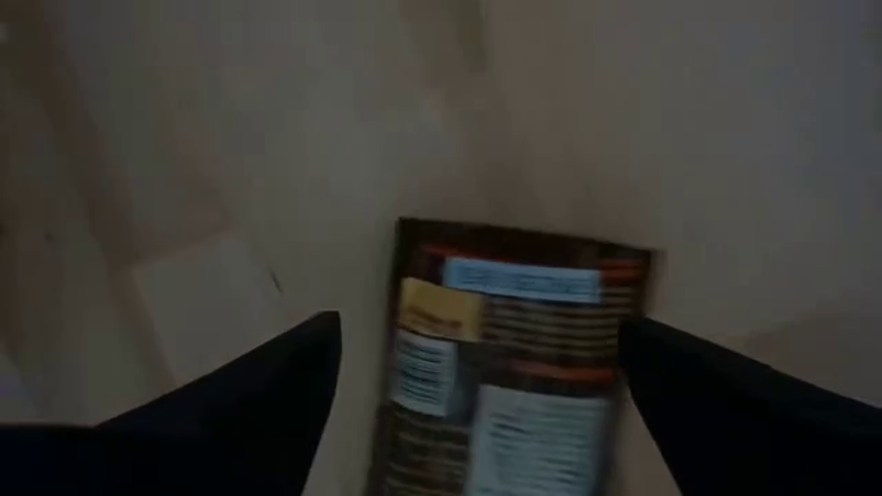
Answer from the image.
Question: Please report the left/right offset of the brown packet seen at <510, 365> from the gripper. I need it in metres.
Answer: 0.010 to the right

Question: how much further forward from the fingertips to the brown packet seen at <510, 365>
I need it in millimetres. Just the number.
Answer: 21

